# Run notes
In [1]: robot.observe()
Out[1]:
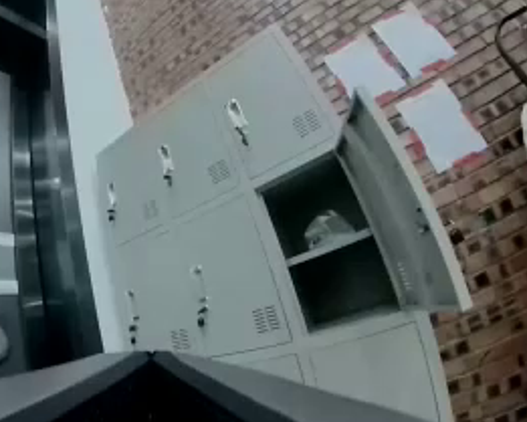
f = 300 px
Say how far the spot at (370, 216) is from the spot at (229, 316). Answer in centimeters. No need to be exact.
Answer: 45 cm
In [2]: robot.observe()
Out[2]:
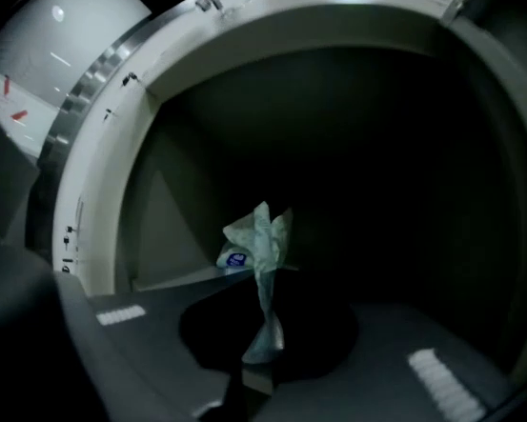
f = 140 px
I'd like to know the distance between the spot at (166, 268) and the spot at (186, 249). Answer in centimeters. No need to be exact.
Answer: 4 cm
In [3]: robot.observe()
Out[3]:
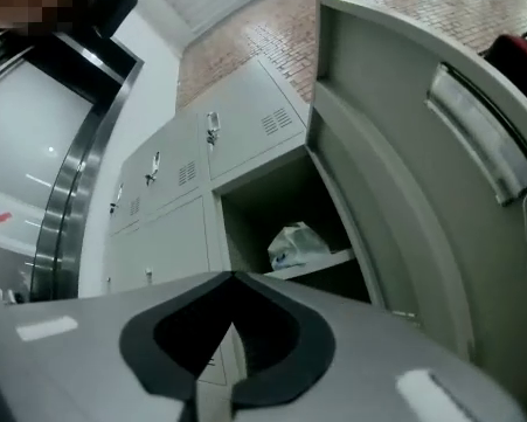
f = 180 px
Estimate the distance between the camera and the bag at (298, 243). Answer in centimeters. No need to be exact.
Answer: 36 cm
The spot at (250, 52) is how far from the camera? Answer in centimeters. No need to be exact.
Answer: 123 cm
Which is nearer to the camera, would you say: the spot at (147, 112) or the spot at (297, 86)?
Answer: the spot at (297, 86)
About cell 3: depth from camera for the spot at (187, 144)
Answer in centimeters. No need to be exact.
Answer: 51 cm
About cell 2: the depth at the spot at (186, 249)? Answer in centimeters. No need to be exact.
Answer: 18 cm
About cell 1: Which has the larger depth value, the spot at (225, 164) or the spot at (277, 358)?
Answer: the spot at (225, 164)
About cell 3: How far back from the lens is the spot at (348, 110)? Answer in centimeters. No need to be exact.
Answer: 18 cm
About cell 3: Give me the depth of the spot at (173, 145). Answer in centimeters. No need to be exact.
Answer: 55 cm
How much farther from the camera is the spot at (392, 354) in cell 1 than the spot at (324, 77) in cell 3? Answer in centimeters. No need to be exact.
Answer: 48 cm
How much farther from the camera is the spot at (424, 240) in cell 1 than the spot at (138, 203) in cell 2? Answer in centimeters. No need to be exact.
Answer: 42 cm
